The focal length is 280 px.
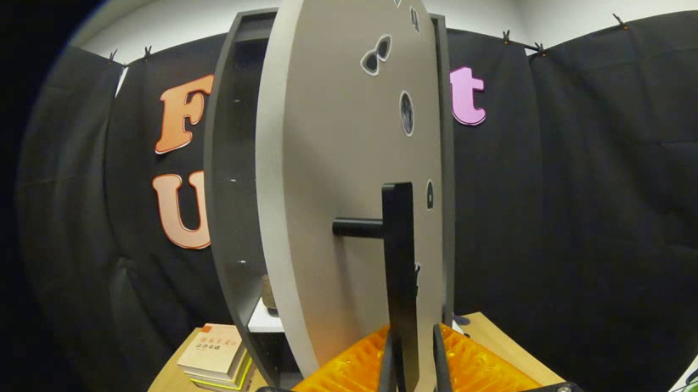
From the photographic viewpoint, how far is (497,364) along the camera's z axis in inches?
3.10

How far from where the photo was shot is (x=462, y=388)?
0.07 metres

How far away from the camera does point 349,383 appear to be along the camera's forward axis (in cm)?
8.2

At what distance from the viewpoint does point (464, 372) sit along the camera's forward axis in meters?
0.08

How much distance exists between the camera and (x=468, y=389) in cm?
6.7

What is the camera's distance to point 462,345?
0.10m

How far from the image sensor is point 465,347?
0.10 m

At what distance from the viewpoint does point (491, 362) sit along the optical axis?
8.1 centimetres

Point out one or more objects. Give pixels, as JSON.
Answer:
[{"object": "grey shoe cabinet", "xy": [237, 176]}, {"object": "single grey cabinet door", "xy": [347, 176]}]
